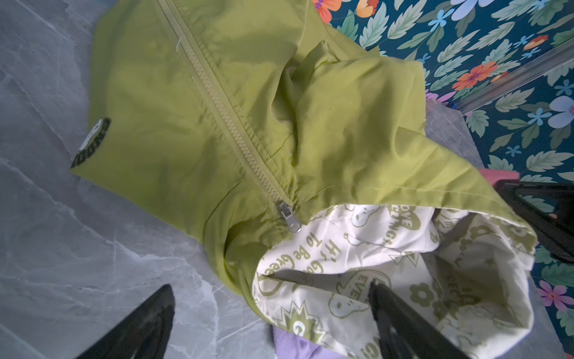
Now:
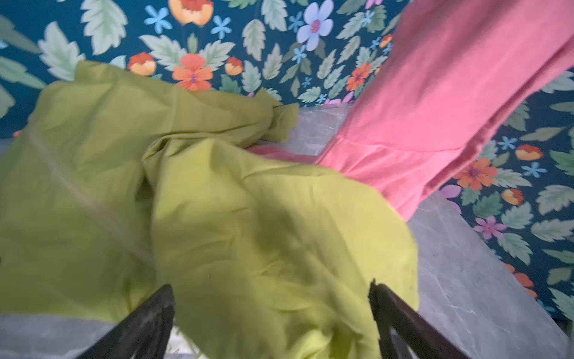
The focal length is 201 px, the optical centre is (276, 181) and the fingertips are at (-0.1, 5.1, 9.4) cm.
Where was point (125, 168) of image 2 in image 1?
[261, 68]
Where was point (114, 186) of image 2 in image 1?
[246, 85]
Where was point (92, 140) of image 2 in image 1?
[227, 20]
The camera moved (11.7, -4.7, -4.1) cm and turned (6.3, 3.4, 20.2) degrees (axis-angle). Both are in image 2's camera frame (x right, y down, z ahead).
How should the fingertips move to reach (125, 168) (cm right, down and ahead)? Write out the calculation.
Match in image 1: (261, 68)
Lens distortion: small
Without the rotation = (261, 68) rotated by (-6.3, -3.4, -20.2) degrees = (217, 107)
Disparity in x = 217 − 125 = 92 px
Pixels from centre = 217 − 276 = -59 px
Depth = (focal length × move right − pixels from centre × move ahead) / disparity = (201 × 11.7 − (-59) × (-4.1)) / 92 = (2351.7 − 241.9) / 92 = 2109.8 / 92 = 22.9 cm
Right of the camera = (x − centre x) × depth / focal length = (125 − 276) × 22.9 / 201 = -17.2 cm
Down from the camera = (y − centre y) × depth / focal length = (168 − 181) × 22.9 / 201 = -1.5 cm
From the fingertips = (right, down, depth) − fingertips = (-17.2, -1.5, 22.9) − (-0.1, 5.1, 9.4) = (-17.1, -6.6, 13.5) cm
Would closing now pinch that exact spot? no
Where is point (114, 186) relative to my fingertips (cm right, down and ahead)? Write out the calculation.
Match in image 1: (246, 85)
Lens distortion: small
Without the rotation = (246, 85) rotated by (-6.3, -3.4, -20.2) degrees = (209, 127)
Disparity in x = 209 − 114 = 95 px
Pixels from centre = 209 − 276 = -67 px
Depth = (focal length × move right − pixels from centre × move ahead) / disparity = (201 × 11.7 − (-67) × (-4.1)) / 95 = (2351.7 − 274.7) / 95 = 2077 / 95 = 21.9 cm
Right of the camera = (x − centre x) × depth / focal length = (114 − 276) × 21.9 / 201 = -17.7 cm
Down from the camera = (y − centre y) × depth / focal length = (186 − 181) × 21.9 / 201 = 0.5 cm
From the fingertips = (right, down, depth) − fingertips = (-17.7, 0.5, 21.9) − (-0.1, 5.1, 9.4) = (-17.6, -4.6, 12.5) cm
Would closing now pinch that exact spot? no
